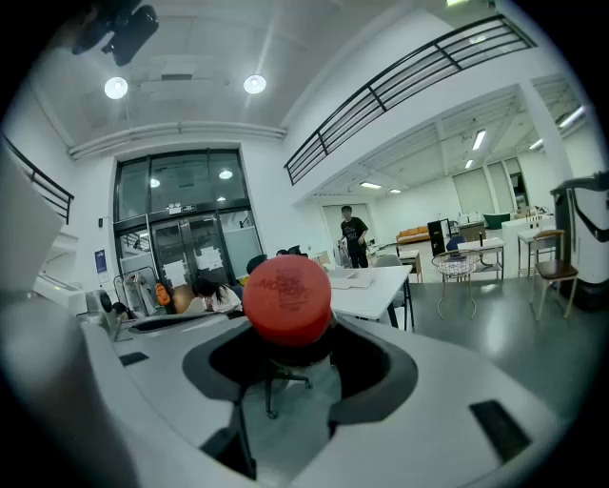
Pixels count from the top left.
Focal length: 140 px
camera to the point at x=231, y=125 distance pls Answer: Approx. 2.86 meters
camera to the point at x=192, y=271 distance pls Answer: Approx. 2.71 meters
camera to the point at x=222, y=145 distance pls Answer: Approx. 3.19 meters
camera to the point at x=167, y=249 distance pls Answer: Approx. 2.46 meters
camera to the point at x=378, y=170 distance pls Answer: Approx. 3.36 meters
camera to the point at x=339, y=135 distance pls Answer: Approx. 2.47 meters
